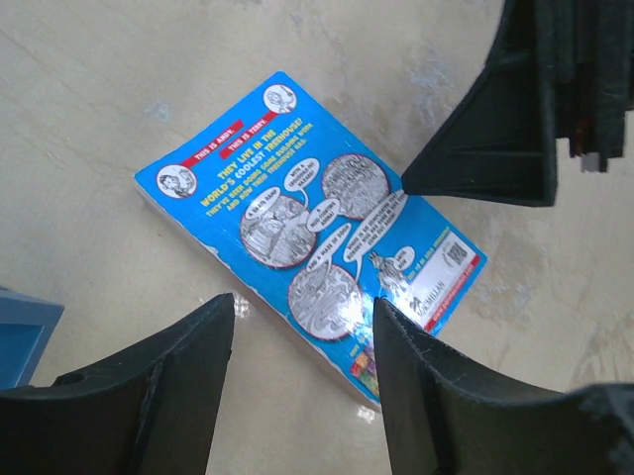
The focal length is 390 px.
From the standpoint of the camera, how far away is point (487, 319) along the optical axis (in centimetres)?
27.8

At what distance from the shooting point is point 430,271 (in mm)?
251

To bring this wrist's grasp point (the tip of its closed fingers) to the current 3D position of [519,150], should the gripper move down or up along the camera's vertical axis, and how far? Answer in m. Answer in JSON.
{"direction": "up", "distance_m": 0.065}

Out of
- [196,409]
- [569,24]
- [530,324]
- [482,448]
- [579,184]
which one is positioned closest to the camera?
[482,448]

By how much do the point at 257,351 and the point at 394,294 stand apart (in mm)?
94

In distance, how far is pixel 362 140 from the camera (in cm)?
29.3

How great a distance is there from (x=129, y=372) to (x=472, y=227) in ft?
0.88

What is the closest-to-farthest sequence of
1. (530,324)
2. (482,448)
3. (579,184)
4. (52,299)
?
(482,448)
(52,299)
(530,324)
(579,184)

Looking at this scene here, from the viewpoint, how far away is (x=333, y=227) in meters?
0.24

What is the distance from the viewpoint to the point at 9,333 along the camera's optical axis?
20.7 cm

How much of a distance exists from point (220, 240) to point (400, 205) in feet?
0.39

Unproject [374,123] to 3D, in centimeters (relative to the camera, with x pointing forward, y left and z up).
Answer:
(29.8, -4.0, 9.1)

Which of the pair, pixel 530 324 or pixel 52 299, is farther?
pixel 530 324

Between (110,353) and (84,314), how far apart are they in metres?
0.03

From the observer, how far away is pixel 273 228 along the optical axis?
235 mm

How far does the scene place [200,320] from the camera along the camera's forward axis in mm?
111

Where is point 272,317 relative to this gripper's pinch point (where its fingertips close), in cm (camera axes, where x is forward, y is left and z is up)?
(7.9, 2.2, -2.1)

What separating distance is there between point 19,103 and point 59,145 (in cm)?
3.9

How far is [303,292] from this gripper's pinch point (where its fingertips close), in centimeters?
8.0

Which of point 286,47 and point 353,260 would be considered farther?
point 286,47

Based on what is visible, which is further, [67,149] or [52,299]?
[67,149]

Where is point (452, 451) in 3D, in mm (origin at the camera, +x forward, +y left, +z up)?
(62, -21, -34)

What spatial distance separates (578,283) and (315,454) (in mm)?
236

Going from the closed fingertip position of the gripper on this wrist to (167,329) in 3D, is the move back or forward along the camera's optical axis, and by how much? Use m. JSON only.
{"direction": "back", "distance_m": 0.045}

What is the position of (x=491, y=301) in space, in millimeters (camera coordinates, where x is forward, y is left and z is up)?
(282, -123, -45)

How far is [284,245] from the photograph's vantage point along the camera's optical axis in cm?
23.4

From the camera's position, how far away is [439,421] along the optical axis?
0.07 meters
